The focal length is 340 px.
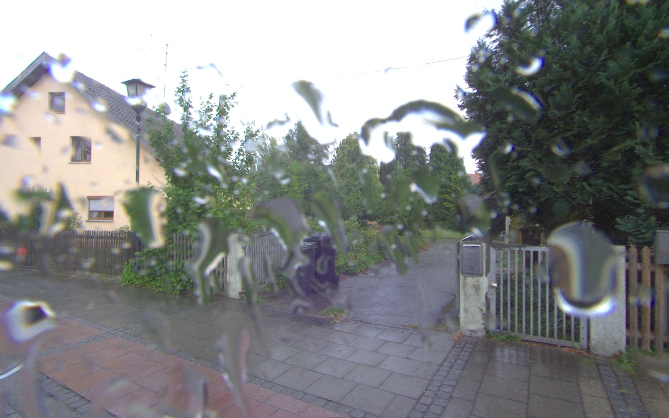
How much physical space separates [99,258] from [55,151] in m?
11.4

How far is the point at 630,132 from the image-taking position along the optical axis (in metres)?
3.34

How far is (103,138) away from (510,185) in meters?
17.4

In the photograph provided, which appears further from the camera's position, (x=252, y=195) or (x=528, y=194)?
(x=252, y=195)

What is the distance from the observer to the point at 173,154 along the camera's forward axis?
748cm

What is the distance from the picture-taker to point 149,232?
6837mm

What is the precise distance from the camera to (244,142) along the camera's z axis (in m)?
8.15

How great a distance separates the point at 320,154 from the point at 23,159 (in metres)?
29.7

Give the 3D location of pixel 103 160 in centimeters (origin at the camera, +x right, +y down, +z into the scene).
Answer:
(-1058, -241, 1561)

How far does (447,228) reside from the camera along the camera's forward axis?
1231 inches

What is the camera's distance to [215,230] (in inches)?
242

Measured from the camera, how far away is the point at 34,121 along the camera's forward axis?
16089 millimetres

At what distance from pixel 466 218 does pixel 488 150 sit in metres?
25.5

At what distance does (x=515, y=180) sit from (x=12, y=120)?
21.7 metres

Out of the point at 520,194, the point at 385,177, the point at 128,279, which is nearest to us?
the point at 520,194

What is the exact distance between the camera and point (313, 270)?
638cm

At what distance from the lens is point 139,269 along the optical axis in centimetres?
729

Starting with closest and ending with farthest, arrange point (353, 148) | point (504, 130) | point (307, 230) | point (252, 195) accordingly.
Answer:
point (504, 130)
point (252, 195)
point (307, 230)
point (353, 148)

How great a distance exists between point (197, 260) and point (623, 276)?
619 cm

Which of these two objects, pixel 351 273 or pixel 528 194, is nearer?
pixel 528 194

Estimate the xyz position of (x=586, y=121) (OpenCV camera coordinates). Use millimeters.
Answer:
(2541, -915, 3458)

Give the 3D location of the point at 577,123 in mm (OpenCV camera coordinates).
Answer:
(2566, -936, 3621)

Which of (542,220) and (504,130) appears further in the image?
(542,220)
